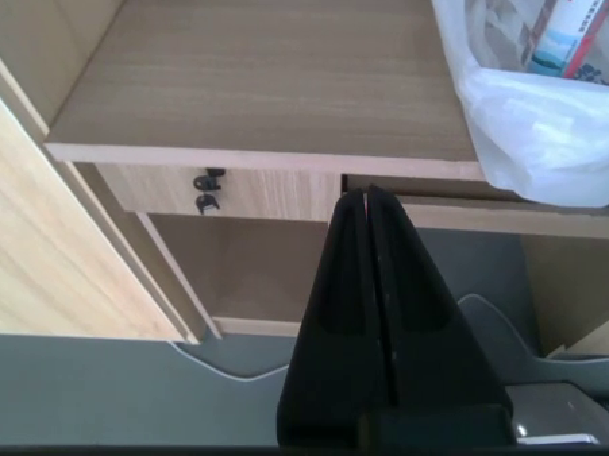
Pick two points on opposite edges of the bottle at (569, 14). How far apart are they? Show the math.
Physical size ≈ 5.3 cm
Endpoints: (546, 2), (597, 30)
Size in the image = √((597 - 546)² + (30 - 2)²) = 58 px
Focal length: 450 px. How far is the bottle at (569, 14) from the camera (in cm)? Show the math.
Depth = focal length × physical size / size in the image = 450 × 5.3 / 58 = 41.1 cm
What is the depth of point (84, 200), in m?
0.574
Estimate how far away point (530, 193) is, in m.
0.415
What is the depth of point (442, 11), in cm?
49.1
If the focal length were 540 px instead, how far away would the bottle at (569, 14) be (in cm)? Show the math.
Depth = focal length × physical size / size in the image = 540 × 5.3 / 58 = 49.3 cm
